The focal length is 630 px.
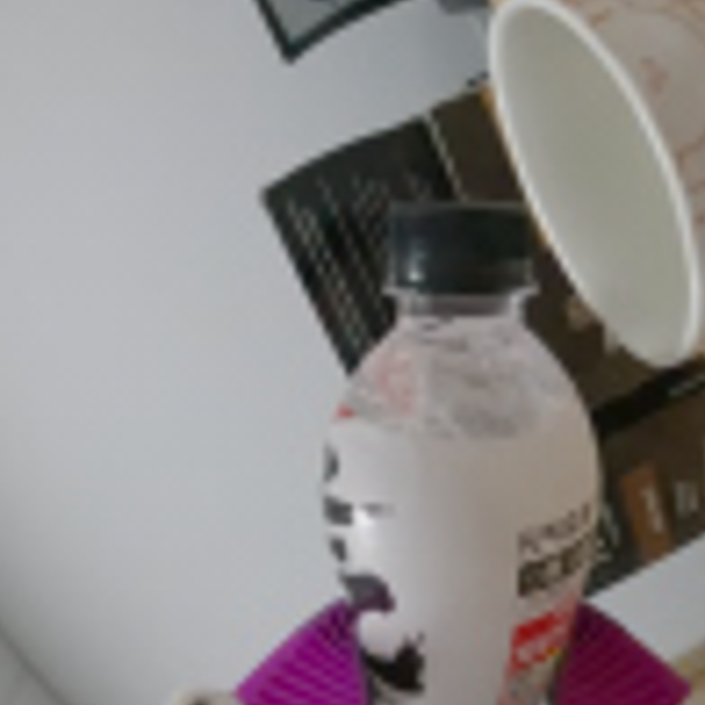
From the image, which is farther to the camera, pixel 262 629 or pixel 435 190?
pixel 262 629

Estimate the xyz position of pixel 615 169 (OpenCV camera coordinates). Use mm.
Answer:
(71, -52, 158)

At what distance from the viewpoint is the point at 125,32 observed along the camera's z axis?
4.408ft

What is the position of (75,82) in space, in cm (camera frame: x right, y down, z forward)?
(-72.6, -66.6, 137.0)

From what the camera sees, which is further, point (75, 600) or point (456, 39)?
point (75, 600)

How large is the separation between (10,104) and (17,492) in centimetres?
107.7

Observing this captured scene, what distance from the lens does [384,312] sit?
9.94 inches

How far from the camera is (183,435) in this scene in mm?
1606

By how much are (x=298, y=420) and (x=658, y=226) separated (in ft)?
4.846

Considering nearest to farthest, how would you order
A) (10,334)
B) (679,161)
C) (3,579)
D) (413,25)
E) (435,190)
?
1. (679,161)
2. (435,190)
3. (413,25)
4. (10,334)
5. (3,579)

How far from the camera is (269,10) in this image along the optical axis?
105.7 centimetres

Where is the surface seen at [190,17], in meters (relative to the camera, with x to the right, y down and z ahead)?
(-0.425, -0.801, 1.341)

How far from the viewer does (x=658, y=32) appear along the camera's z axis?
8.5cm

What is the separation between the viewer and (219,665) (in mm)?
1804

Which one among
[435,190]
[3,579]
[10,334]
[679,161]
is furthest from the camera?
[3,579]

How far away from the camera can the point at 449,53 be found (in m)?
1.374

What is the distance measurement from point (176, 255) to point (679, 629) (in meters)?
1.992

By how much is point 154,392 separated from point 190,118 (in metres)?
0.682

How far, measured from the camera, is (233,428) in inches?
63.05

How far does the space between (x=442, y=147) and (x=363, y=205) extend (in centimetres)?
3.8

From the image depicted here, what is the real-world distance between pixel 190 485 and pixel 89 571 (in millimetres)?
484

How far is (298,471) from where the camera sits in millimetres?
1635

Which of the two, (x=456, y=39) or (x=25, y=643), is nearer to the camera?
(x=456, y=39)
